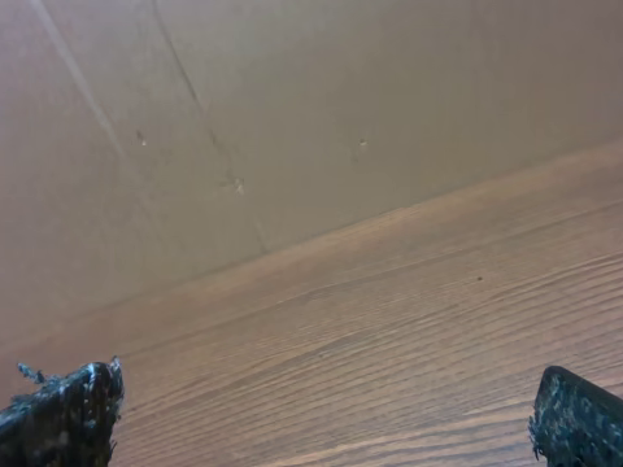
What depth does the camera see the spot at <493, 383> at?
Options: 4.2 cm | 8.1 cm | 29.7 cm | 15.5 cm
29.7 cm
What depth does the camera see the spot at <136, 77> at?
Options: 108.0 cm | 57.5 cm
57.5 cm
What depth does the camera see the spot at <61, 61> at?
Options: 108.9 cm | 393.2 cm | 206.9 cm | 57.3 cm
57.3 cm
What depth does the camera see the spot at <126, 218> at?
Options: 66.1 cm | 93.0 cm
66.1 cm
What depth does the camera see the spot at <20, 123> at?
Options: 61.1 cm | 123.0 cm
61.1 cm
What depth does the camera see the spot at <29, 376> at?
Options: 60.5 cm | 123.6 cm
60.5 cm
